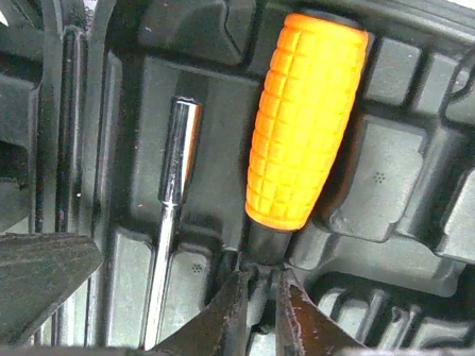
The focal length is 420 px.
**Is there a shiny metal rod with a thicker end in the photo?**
Yes, a shiny metal rod with a thicker cylindrical end is visible.

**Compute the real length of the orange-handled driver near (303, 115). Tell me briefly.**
About 7.2 centimeters.

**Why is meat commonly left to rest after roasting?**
Resting allows the meat to retain more of its juices when it is carved.

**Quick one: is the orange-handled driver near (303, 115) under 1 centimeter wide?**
No

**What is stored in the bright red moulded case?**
The moulded case is black rather than red, and it holds a tool with a textured grip and a metal rod.

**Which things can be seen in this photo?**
An orange-handled tool, a metal rod, a black moulded tray and dark gripper fingers.

